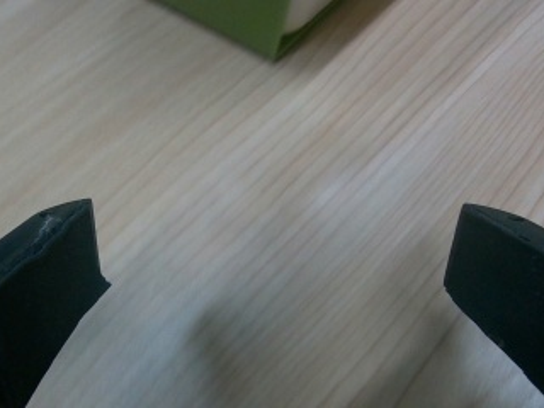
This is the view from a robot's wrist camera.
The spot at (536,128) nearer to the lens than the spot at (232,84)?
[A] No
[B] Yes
[B] Yes
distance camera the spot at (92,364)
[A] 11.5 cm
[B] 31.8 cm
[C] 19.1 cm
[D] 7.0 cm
[A] 11.5 cm
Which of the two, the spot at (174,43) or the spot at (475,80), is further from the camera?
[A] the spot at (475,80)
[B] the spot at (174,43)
[B] the spot at (174,43)
